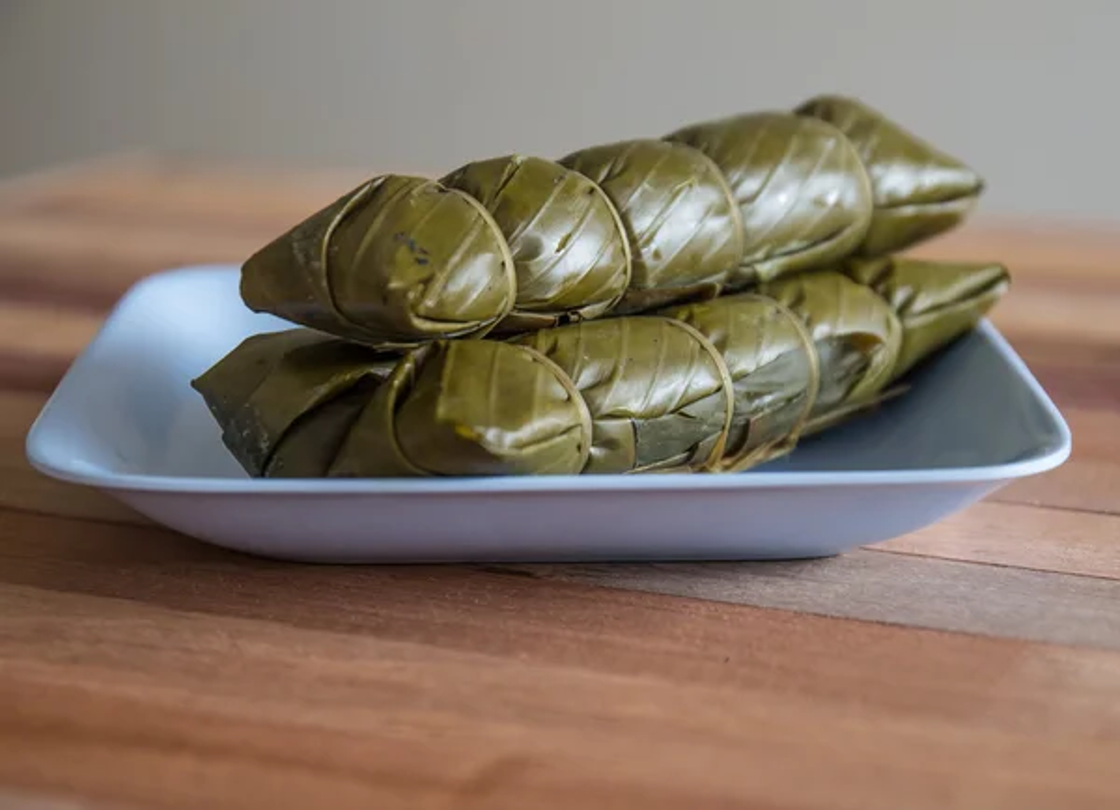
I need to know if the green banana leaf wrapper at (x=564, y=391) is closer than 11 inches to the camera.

nope

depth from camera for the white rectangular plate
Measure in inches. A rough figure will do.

15

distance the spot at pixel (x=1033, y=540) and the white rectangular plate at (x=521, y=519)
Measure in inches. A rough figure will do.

5

